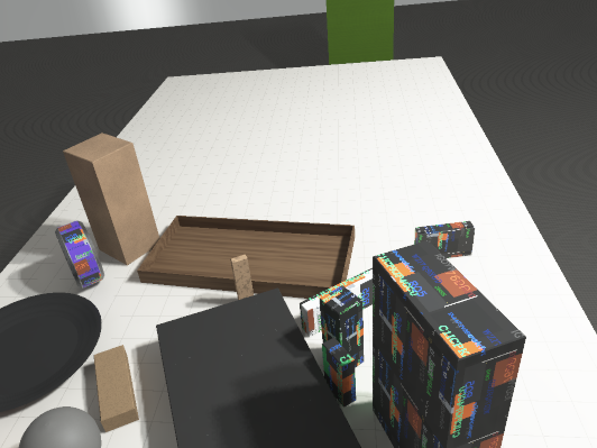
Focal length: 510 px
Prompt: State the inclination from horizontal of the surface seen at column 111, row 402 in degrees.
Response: 0

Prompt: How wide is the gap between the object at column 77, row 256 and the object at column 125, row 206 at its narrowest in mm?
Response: 17

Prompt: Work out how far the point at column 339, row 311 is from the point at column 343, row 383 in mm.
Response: 65

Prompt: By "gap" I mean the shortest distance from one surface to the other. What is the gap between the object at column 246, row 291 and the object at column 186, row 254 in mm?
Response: 8

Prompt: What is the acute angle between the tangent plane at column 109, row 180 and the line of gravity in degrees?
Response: 0

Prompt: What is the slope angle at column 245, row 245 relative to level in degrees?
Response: 0

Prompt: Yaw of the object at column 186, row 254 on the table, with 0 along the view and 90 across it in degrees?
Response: 75

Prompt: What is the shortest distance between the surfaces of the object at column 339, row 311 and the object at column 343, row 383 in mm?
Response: 5

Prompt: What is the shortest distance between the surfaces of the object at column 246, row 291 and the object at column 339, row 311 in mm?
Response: 122

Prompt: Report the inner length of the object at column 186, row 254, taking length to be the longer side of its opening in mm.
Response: 261

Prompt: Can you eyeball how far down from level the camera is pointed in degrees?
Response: 34

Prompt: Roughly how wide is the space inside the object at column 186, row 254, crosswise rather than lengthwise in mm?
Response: 124

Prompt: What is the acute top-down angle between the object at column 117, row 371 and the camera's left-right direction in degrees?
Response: 66

